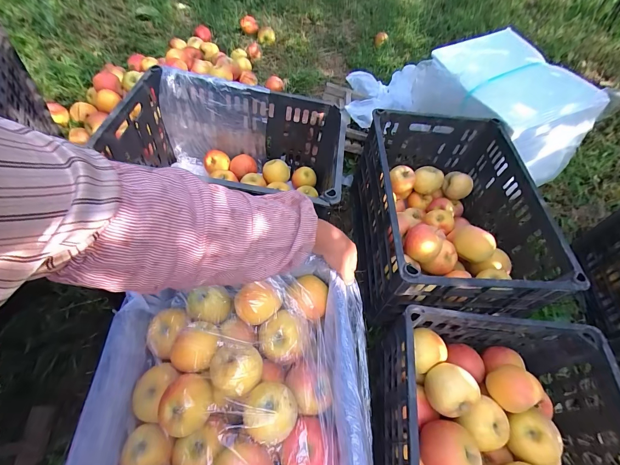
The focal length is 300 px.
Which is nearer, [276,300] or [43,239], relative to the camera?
[43,239]

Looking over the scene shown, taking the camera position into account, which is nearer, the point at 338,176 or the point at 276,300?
the point at 276,300

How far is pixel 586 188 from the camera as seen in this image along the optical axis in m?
0.975

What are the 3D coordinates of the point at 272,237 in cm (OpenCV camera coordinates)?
(-4.4, 0.6, 35.9)

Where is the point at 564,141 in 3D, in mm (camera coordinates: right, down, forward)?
(705, -253, 844)

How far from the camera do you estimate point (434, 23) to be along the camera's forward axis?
1.567 meters

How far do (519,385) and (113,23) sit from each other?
1.700m

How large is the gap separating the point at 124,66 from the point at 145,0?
399 millimetres

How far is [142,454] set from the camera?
1.415 feet

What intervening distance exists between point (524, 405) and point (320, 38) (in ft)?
5.035

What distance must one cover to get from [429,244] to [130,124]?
0.711 metres

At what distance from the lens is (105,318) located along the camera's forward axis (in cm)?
70.3

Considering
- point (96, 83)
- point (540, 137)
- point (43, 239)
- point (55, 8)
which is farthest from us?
point (55, 8)

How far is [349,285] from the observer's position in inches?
20.49

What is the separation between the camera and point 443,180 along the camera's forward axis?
35.26 inches

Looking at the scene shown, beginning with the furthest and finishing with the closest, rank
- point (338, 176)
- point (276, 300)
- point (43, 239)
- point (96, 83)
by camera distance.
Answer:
1. point (96, 83)
2. point (338, 176)
3. point (276, 300)
4. point (43, 239)

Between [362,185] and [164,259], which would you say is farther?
[362,185]

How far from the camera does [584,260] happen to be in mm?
829

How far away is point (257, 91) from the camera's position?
2.475 feet

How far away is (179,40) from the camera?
1271 mm

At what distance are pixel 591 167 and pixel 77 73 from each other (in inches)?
68.23

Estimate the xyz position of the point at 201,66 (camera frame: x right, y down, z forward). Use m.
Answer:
(-0.432, -0.661, 1.209)

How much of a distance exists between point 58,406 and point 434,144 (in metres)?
1.082
